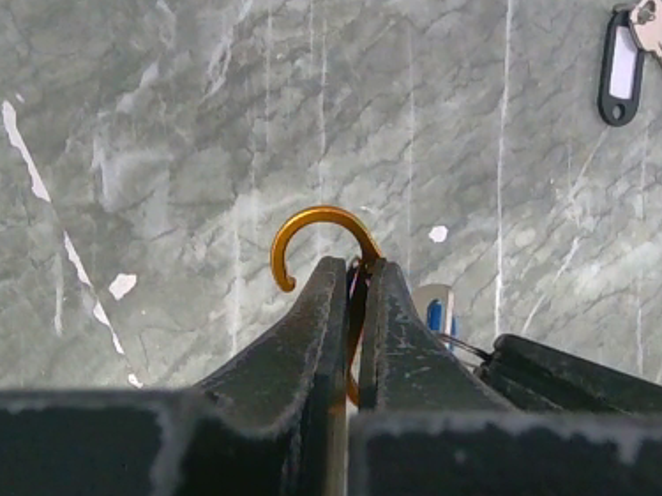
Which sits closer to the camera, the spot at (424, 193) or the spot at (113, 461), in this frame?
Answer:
The spot at (113, 461)
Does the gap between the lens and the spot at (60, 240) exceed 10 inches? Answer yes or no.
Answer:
No
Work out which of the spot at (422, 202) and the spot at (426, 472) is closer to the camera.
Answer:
The spot at (426, 472)
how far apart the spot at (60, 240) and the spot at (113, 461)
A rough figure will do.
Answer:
7 inches
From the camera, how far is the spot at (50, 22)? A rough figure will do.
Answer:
8 inches
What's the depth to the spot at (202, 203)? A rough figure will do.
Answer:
9 inches
